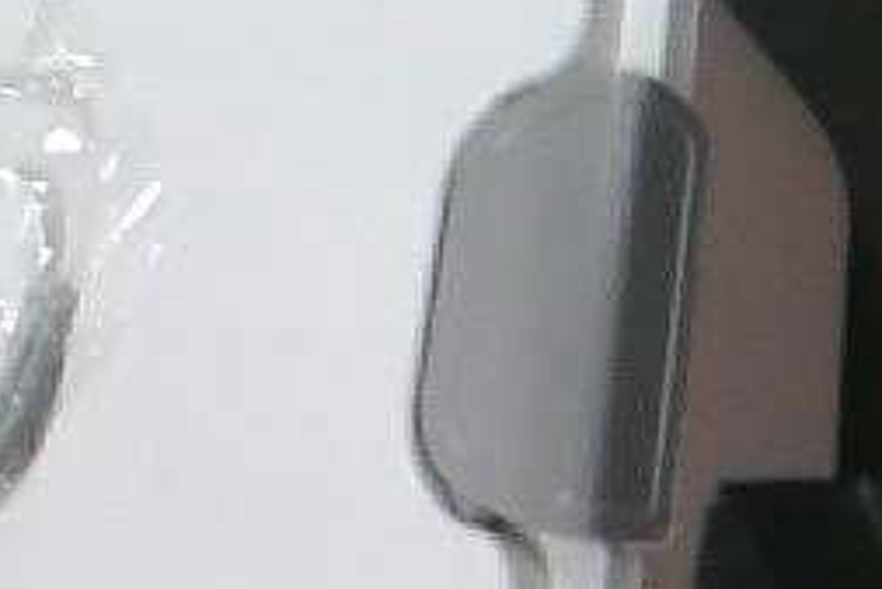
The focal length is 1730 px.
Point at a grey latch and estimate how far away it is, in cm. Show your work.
Pixel: (569, 224)
Edge pixels: (535, 528), (584, 71)
Apparent span = √((584 − 535)² + (528 − 71)²) = 460 px
Physical span ≈ 6.9 cm
Depth = focal length × physical span / apparent span = 1730 × 6.9 / 460 = 25.9 cm
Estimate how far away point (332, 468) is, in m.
0.264
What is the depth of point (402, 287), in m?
0.268
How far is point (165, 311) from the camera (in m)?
0.295
